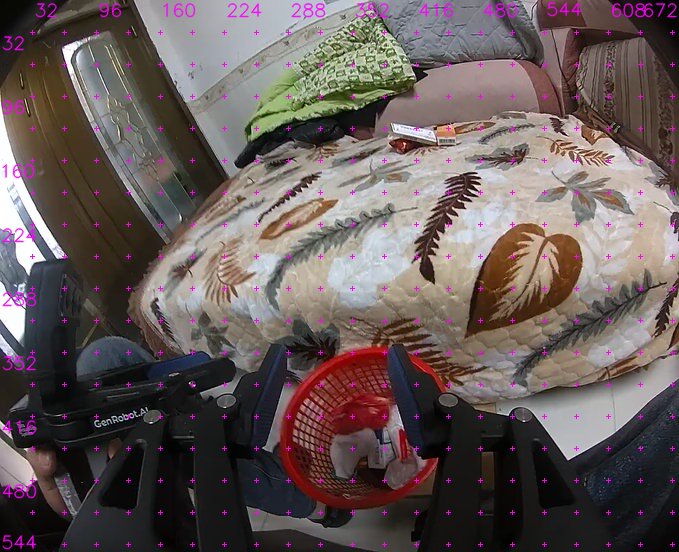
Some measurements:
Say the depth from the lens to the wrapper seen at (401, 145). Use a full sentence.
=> Seen from the camera, the wrapper seen at (401, 145) lies at a depth of 545 millimetres.
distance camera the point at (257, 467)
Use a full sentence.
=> The estimated depth of the point at (257, 467) from the camera is 302 millimetres.
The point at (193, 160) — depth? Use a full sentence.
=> The distance from the camera to the point at (193, 160) is 1185 millimetres.
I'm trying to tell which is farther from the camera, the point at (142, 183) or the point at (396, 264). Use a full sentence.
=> Between the point at (142, 183) and the point at (396, 264), the object deeper in the scene is the point at (142, 183).
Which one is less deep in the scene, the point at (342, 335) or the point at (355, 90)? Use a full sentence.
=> From the camera's viewpoint, the closer of the point at (342, 335) and the point at (355, 90) is the point at (342, 335).
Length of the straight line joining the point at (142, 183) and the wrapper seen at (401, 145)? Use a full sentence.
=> The actual distance between the point at (142, 183) and the wrapper seen at (401, 145) is close to 1159 millimetres.
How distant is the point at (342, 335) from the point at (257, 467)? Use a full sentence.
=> distance from the point at (257, 467) to the point at (342, 335) is roughly 241 millimetres
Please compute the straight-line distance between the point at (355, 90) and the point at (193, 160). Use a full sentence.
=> In the real scene, the point at (355, 90) and the point at (193, 160) are separated by 993 millimetres, point to point.
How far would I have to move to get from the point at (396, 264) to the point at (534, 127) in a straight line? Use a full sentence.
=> As the crow flies, the point at (396, 264) to the point at (534, 127) is 589 millimetres.
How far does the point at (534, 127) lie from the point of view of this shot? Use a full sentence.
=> The point at (534, 127) lies at roughly 430 millimetres from the camera.
